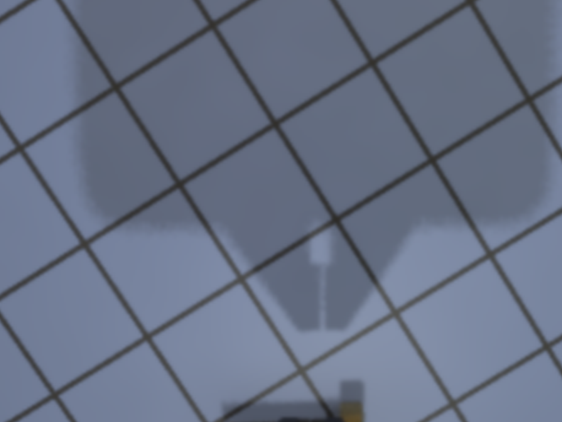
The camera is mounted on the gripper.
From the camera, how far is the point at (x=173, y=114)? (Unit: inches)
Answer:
6.6
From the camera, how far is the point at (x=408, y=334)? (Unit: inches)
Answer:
6.6
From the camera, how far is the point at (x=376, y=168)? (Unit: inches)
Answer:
6.4
